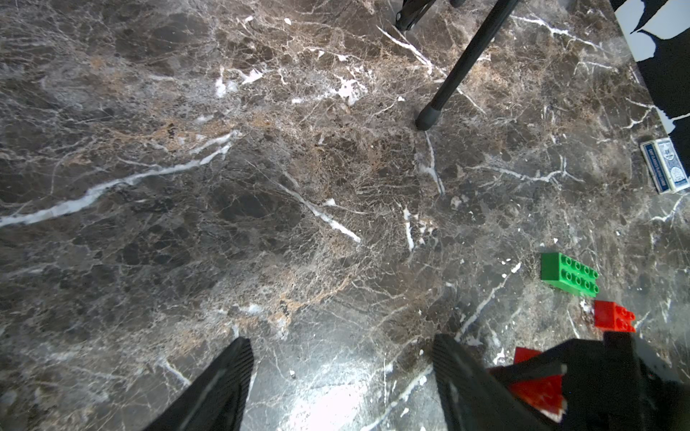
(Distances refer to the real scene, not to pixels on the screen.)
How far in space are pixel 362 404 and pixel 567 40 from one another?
63.2 cm

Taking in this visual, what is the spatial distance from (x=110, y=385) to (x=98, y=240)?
0.269 ft

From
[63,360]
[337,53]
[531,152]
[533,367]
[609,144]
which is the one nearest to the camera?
[63,360]

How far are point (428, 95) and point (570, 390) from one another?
0.886ft

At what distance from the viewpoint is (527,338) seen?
0.261 meters

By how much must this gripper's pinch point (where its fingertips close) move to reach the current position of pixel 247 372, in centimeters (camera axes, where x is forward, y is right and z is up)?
(-0.3, -3.5, -0.8)

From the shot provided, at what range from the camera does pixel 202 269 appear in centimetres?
17.1

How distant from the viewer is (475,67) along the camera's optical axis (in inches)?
12.81

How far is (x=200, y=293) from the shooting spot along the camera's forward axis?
168mm

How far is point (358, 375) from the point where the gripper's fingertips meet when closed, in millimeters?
123

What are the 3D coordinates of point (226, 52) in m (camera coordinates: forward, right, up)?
(0.210, -0.097, 0.127)

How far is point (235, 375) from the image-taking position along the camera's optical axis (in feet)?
0.270

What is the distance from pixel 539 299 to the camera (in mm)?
280

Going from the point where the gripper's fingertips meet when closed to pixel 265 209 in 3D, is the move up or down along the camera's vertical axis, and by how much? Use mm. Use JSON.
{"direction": "up", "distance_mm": 50}

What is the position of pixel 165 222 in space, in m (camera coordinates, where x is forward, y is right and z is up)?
(0.169, -0.121, -0.009)

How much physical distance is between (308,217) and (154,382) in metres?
0.141

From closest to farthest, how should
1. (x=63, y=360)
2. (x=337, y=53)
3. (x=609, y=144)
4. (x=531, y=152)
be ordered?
(x=63, y=360) < (x=337, y=53) < (x=531, y=152) < (x=609, y=144)

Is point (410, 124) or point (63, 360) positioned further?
point (410, 124)

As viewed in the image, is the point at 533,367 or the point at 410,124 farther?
the point at 410,124

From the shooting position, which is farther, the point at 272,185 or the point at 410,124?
the point at 410,124

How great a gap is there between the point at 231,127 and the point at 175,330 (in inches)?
5.68

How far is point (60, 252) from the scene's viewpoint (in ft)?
0.483

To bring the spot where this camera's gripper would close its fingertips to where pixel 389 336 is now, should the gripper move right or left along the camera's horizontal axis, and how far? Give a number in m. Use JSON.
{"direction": "right", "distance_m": 0.044}

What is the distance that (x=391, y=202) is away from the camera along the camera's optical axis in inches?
9.31

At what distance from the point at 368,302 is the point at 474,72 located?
312 millimetres

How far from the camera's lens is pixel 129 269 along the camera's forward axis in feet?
0.515

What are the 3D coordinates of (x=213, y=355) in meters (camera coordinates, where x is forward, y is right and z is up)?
(0.163, -0.084, -0.093)
